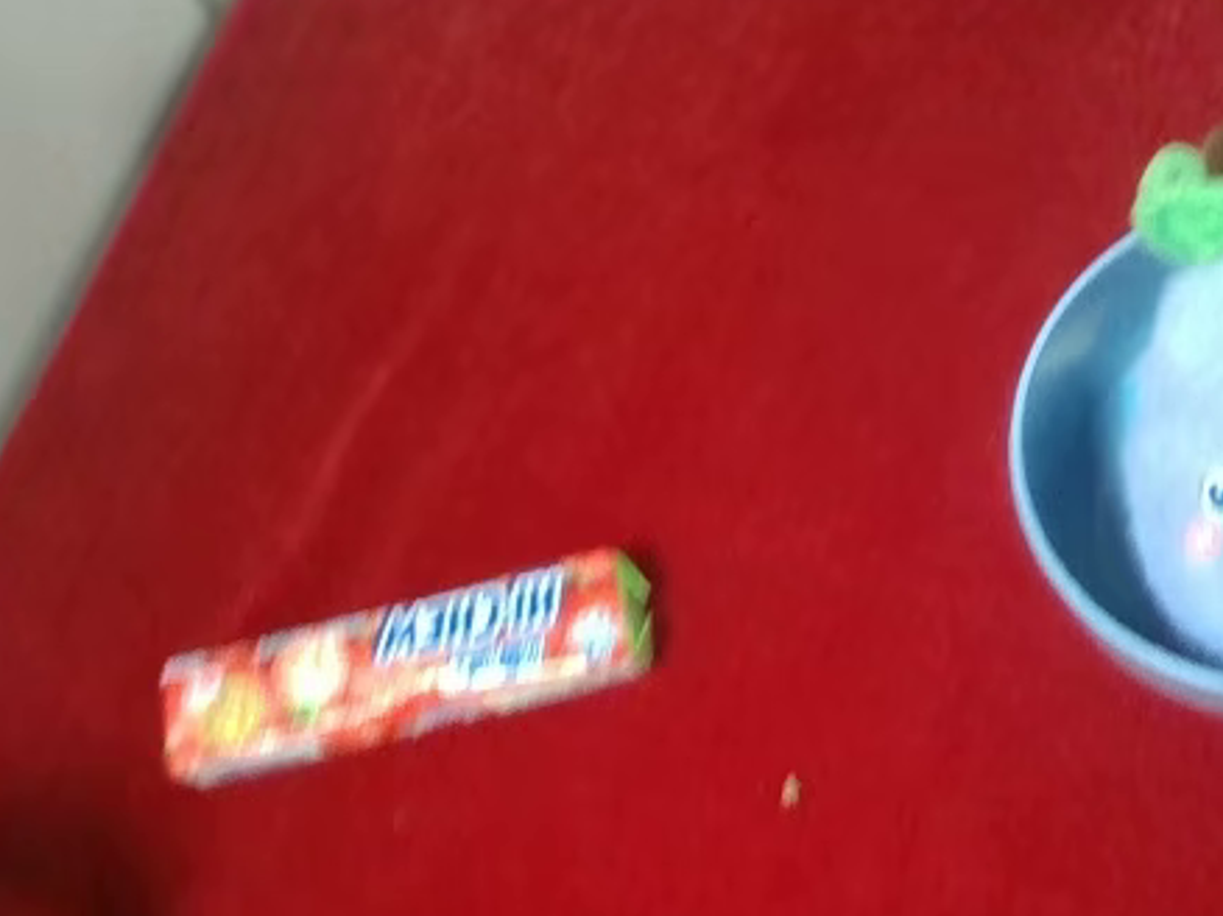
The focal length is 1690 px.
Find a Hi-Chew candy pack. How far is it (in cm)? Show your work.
Position in the image: (300, 693)
Edges: (167, 728), (646, 607)
Size in the image = sqrt((646 - 167)^2 + (728 - 607)^2) = 494 px
Real size: about 13.7 cm
Distance from the camera = focal length * real size / size in the image = 1690 * 13.7 / 494 = 46.9 cm
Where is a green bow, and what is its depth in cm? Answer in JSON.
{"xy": [1193, 216], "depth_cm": 39.8}
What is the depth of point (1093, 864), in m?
0.401
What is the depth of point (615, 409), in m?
0.454
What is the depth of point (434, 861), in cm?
42.8
